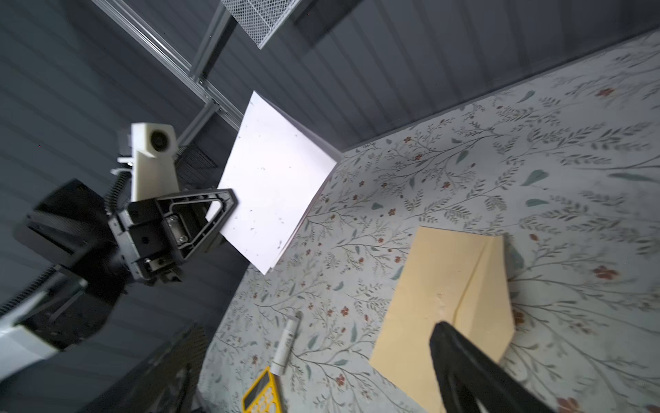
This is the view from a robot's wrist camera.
Between pixel (567, 152) and pixel (364, 15), the one that lies farther from the camera is pixel (364, 15).
The distance between the camera and pixel (593, 72) comes out to 34cm.
Compared with pixel (352, 62), pixel (190, 155) is farther from the lens by 21cm.
The camera sees pixel (317, 333) at a depth of 43cm.
The depth of pixel (297, 357) is 44cm.
The real-world distance between pixel (364, 15) and pixel (352, 62) is approximately 10cm.
